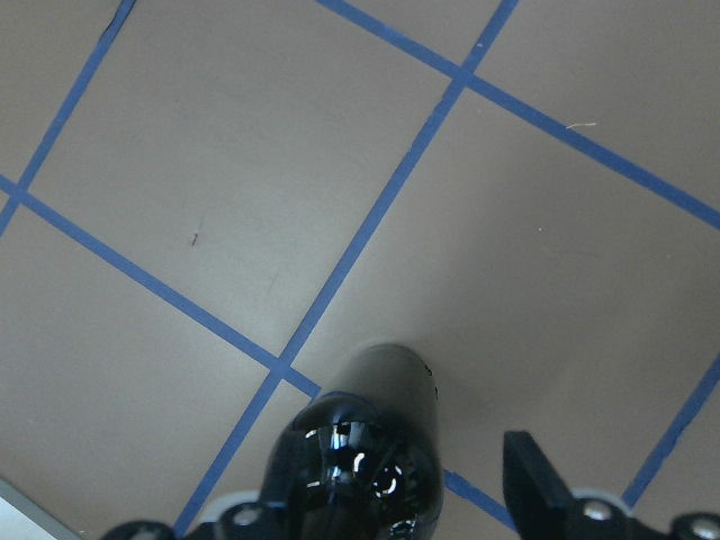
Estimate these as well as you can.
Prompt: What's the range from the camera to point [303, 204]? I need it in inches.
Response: 14.4

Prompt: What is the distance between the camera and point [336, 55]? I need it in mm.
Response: 365

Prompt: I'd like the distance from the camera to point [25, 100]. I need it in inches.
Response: 15.5

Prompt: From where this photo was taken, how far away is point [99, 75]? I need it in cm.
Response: 38.6

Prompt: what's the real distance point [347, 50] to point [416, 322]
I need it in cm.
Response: 19.6

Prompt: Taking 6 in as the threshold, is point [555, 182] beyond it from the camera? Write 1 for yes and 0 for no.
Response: 1

